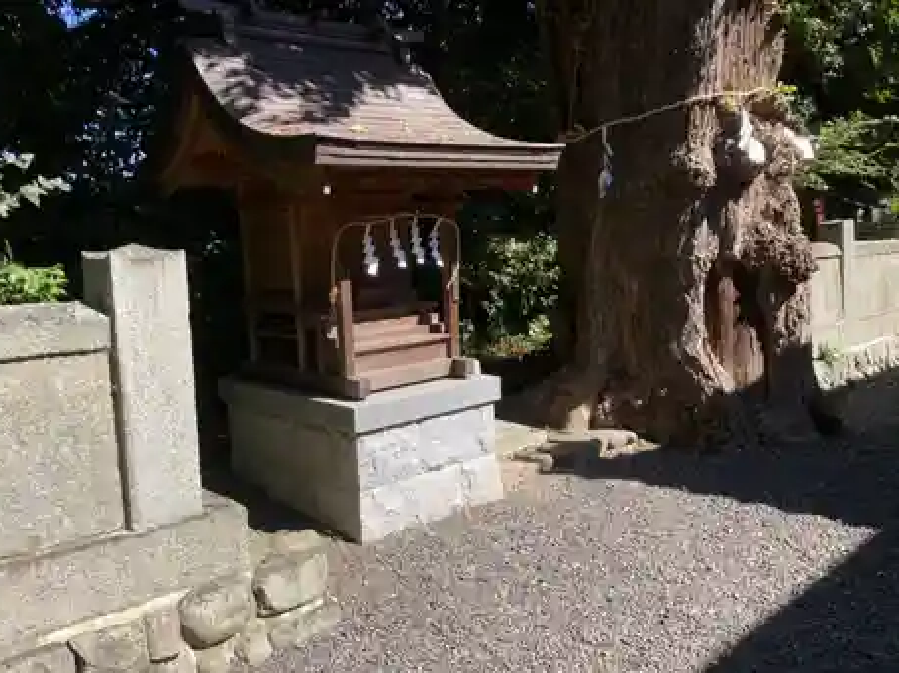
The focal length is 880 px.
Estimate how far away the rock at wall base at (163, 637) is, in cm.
355.7
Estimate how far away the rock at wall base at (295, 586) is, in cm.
397.1
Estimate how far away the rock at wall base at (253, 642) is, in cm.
382.6
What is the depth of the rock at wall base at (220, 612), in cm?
367.4
